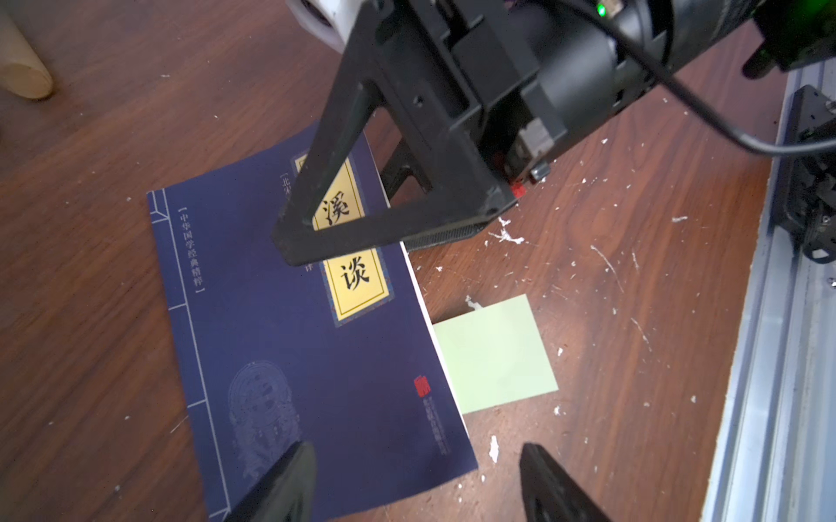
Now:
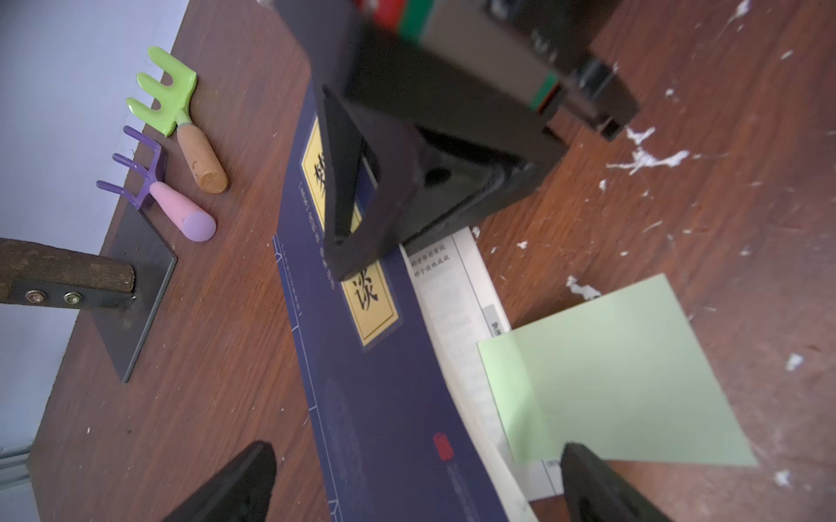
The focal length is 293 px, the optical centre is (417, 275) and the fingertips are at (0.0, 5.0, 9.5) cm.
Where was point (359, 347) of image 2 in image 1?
[330, 321]
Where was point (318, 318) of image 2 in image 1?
[243, 296]
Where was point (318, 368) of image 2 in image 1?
[224, 352]
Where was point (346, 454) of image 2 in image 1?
[267, 440]
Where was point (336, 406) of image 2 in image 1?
[261, 389]
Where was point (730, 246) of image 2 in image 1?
[539, 291]
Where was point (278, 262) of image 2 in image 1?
[155, 224]
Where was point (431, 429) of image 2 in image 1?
[412, 376]
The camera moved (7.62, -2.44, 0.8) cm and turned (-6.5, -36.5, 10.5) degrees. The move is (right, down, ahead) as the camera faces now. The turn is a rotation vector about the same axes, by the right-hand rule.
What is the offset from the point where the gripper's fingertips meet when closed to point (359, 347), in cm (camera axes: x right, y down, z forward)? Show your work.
Match in image 1: (330, 321)
Lens distortion: small
With the camera's turn undone = (330, 321) rotated by (6.5, 36.5, -10.5) degrees = (530, 285)
Parallax in x = 530 − 359 = 171 px
Pixels from centre = 530 − 417 = 113 px
Depth = (focal length × move right − pixels from centre × move ahead) ÷ parallax = (293 × 7.62 − 113 × 0.8) ÷ 171 = (2232.66 − 90.4) ÷ 171 = 2142.26 ÷ 171 = 12.5 cm
Right of the camera ≈ -2.5 cm
Down from the camera ≈ 2.9 cm
Offset = (right, down, depth) − fingertips = (-2.5, 2.9, 12.5) − (0.0, 5.0, 9.5) = (-2.5, -2.1, 3.0) cm
Between the fingers? no
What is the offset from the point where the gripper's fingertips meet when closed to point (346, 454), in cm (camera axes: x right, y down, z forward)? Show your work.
Match in image 1: (267, 440)
Lens distortion: small
With the camera's turn undone = (267, 440) rotated by (6.5, 36.5, -10.5) degrees = (492, 394)
Parallax in x = 492 − 346 = 146 px
Pixels from centre = 492 − 417 = 75 px
Depth = (focal length × move right − pixels from centre × move ahead) ÷ parallax = (293 × 7.62 − 75 × 0.8) ÷ 146 = (2232.66 − 60) ÷ 146 = 2172.66 ÷ 146 = 14.9 cm
Right of the camera ≈ -3.6 cm
Down from the camera ≈ 8.5 cm
Offset = (right, down, depth) − fingertips = (-3.6, 8.5, 14.9) − (0.0, 5.0, 9.5) = (-3.6, 3.5, 5.4) cm
Between the fingers? no
